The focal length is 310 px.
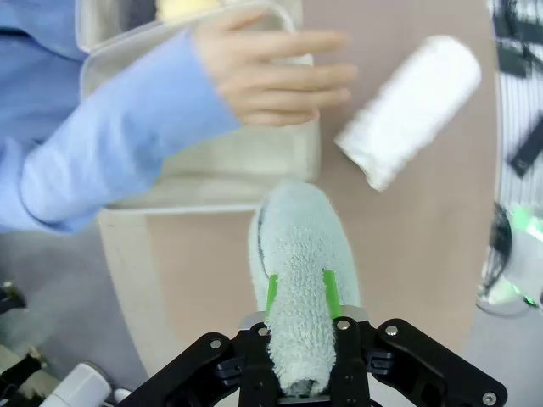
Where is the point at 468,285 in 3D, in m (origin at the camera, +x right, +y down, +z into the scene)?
(0.340, 0.134, 0.439)

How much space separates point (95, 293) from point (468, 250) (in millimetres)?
2217

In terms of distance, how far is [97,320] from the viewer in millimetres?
1981

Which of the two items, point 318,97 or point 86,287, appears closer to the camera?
point 318,97

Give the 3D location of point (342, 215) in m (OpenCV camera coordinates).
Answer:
(0.108, 0.013, 0.454)

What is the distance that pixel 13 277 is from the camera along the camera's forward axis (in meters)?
2.193

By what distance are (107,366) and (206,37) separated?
2.809m

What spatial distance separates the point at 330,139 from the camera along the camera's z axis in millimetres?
427

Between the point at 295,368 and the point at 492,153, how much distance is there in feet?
1.499

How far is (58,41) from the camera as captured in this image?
0.378 metres

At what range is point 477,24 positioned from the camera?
323mm

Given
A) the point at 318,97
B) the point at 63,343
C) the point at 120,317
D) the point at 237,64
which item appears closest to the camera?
the point at 237,64

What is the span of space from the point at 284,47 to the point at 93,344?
8.923ft

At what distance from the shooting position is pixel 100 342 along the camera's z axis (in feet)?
6.765

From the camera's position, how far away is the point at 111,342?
201.6 cm

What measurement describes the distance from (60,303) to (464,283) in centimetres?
273.5

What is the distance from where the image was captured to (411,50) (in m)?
0.364

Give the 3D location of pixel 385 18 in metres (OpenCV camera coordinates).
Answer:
(0.164, -0.269, 0.358)

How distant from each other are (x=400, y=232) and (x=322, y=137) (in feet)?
0.613

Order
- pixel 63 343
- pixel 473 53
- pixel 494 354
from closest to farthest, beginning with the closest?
pixel 473 53, pixel 494 354, pixel 63 343

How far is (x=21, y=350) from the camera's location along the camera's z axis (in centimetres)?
260.3

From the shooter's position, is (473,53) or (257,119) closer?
(257,119)
